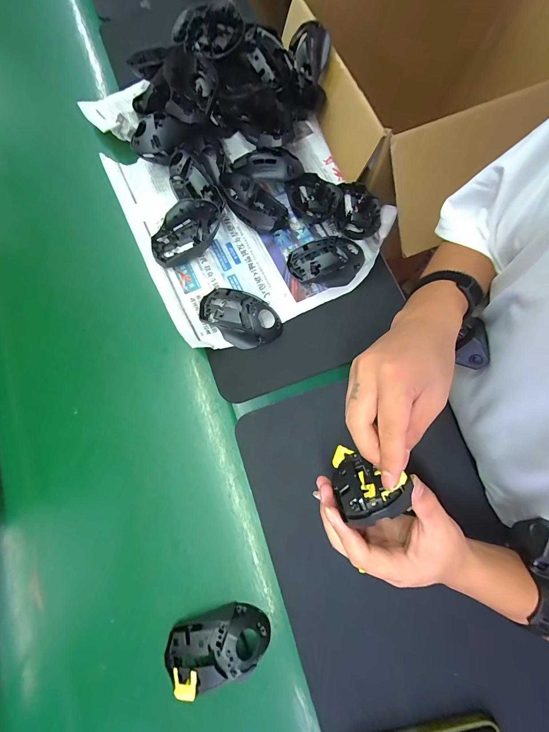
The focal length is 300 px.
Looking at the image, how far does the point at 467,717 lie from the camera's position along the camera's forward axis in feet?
1.082

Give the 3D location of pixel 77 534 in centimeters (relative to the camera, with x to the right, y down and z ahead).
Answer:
(-25.2, 21.5, 39.0)

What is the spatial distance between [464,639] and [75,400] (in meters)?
0.566

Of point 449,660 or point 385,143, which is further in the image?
point 385,143

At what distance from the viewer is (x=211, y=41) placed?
461 mm

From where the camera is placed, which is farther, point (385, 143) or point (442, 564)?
point (385, 143)

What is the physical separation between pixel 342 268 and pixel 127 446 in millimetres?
398

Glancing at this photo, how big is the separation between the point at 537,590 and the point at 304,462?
241 millimetres

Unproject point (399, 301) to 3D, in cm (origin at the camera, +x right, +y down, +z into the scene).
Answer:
(19.1, -9.9, 45.4)

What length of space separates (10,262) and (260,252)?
1.283 ft

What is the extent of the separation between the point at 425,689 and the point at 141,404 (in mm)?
478

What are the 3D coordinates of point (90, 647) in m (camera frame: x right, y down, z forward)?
(-0.222, 0.339, 0.372)

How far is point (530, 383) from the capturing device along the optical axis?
0.822 ft

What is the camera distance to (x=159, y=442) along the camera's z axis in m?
0.430

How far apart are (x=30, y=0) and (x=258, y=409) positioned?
5.384 ft

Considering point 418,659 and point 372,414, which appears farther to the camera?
point 418,659

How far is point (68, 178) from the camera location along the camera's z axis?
52.2cm

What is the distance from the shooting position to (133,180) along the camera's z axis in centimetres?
48.9

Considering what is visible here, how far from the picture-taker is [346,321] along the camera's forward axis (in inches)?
17.82

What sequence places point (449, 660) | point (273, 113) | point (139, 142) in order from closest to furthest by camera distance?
point (449, 660), point (139, 142), point (273, 113)

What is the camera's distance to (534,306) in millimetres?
239

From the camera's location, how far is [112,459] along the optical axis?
418mm

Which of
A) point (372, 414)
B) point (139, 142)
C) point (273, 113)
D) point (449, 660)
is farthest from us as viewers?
point (273, 113)
